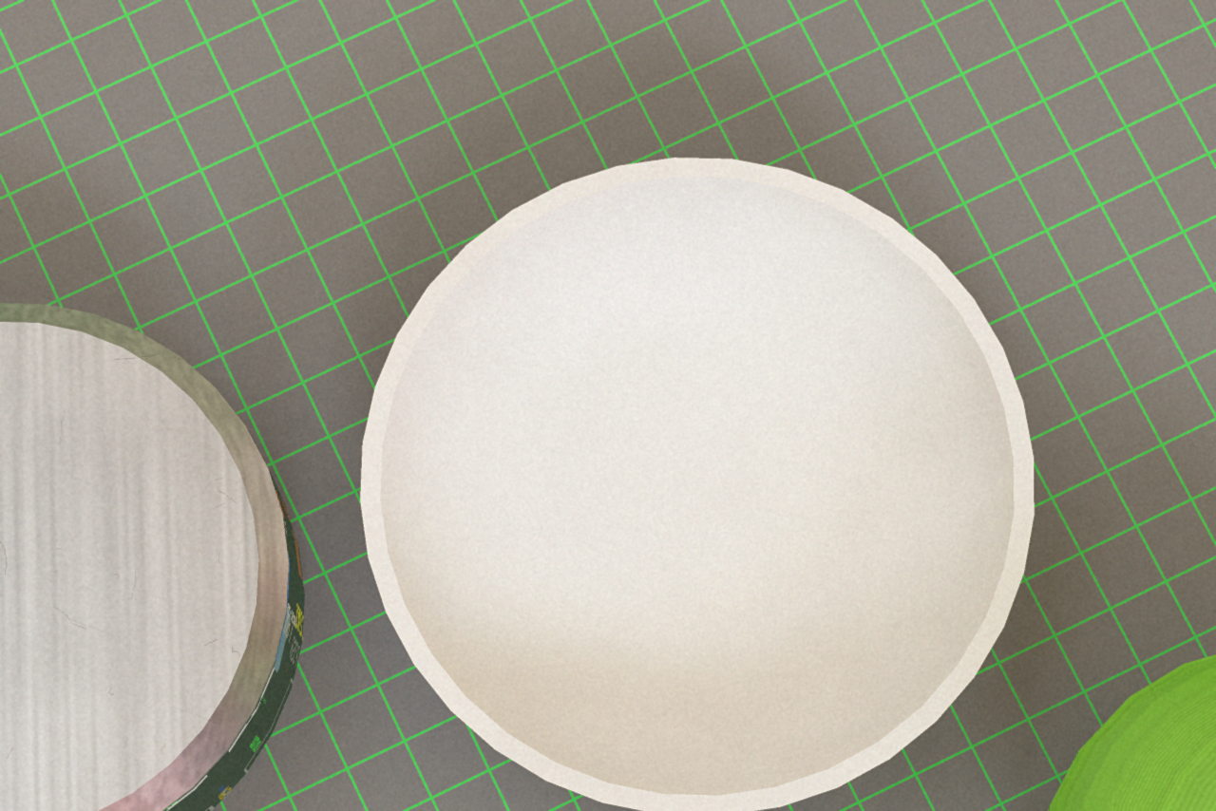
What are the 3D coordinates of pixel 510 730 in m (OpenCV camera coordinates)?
(-0.014, 0.048, 0.508)

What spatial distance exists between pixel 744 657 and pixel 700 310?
56 mm

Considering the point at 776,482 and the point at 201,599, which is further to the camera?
the point at 776,482

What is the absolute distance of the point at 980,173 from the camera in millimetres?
553

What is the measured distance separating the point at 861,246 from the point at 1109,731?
3.45 inches

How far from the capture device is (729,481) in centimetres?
53.7

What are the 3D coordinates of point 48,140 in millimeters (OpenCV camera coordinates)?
(-91, -43, 555)

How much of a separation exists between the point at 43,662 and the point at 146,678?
15 millimetres

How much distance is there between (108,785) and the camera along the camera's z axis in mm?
495

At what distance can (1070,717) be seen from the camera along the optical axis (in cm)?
53.2

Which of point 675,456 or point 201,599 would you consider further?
point 675,456

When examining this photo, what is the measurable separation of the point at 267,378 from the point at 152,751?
0.074 metres

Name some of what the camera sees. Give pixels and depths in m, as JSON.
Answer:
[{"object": "bowl", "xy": [697, 486], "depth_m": 0.537}]

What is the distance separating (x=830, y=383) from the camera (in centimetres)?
53.9

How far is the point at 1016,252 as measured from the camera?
55.0 centimetres

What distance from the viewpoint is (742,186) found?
1.725 ft

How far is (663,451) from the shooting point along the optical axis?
1.765 ft
